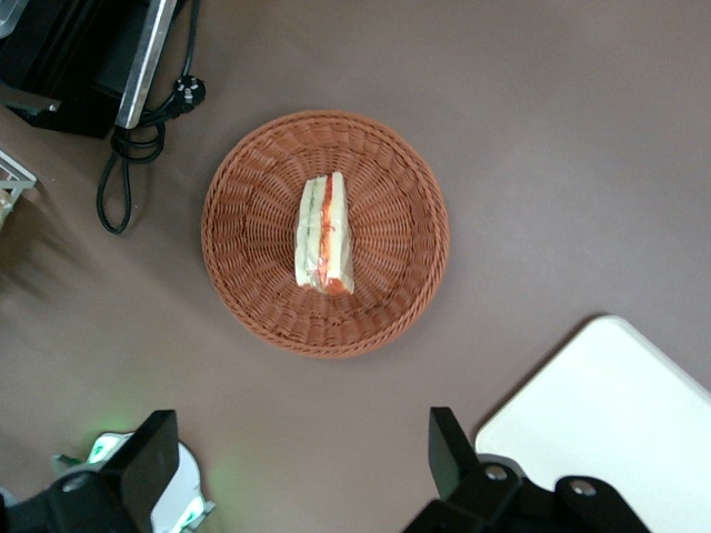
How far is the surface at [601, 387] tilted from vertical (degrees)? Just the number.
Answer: 90
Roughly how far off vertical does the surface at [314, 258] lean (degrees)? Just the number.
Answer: 47
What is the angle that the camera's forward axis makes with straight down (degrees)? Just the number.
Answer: 11
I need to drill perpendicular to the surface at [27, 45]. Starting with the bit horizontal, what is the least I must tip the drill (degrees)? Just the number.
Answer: 82
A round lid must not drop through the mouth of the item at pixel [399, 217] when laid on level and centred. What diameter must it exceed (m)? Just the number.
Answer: 0.273
